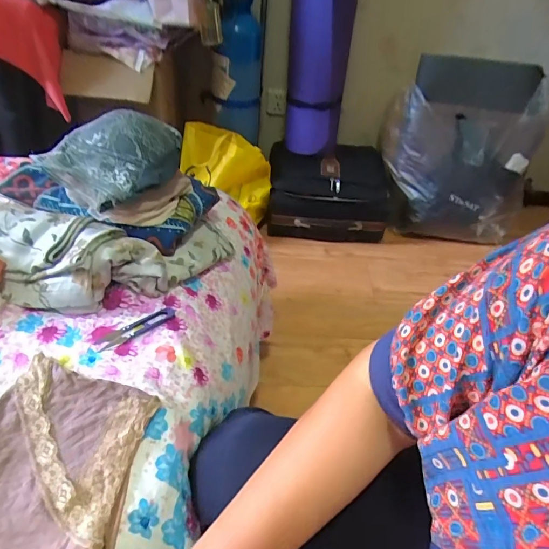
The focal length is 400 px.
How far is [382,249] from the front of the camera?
146.9 cm

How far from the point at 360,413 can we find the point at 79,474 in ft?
0.913

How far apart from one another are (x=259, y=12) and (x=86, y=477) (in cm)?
216.1

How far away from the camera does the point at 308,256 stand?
1422 millimetres

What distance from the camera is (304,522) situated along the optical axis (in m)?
0.323

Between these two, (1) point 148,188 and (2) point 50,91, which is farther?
(2) point 50,91

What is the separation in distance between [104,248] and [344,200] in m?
1.024

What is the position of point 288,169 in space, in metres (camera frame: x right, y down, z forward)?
(0.046, -0.354, 1.335)

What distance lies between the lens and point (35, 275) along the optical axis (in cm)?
51.7

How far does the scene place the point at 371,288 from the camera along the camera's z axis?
1321 millimetres

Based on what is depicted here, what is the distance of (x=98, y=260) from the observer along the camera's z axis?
1.643ft

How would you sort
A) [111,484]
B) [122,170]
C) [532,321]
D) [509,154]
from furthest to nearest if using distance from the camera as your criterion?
[509,154] → [122,170] → [111,484] → [532,321]

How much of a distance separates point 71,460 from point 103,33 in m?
1.139

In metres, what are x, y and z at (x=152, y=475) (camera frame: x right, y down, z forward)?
(-0.123, 0.203, 0.400)

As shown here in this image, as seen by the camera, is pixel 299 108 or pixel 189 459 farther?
pixel 299 108

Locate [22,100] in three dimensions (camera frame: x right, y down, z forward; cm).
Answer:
(-69.2, -48.0, 108.8)

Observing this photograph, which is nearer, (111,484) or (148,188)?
(111,484)

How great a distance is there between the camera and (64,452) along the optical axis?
396 millimetres

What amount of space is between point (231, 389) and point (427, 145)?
115.2cm

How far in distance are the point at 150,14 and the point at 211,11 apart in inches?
7.48

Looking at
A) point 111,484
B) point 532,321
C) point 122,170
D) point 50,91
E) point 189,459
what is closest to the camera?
point 532,321

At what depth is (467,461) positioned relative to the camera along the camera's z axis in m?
0.262

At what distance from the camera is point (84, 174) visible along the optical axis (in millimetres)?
536
